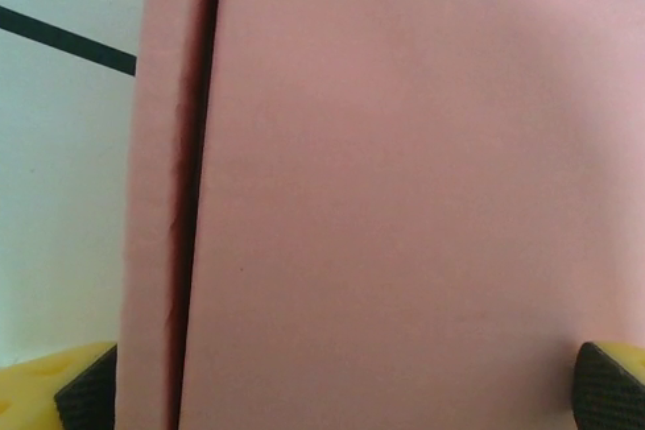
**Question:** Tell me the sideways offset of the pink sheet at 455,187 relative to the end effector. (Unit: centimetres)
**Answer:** Should be 1.8 cm to the right.

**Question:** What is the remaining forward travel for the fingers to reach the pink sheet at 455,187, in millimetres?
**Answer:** Roughly 14 mm ahead of the tips.

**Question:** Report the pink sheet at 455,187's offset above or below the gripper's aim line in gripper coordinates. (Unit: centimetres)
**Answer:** It's 2.9 cm up in the gripper's frame.

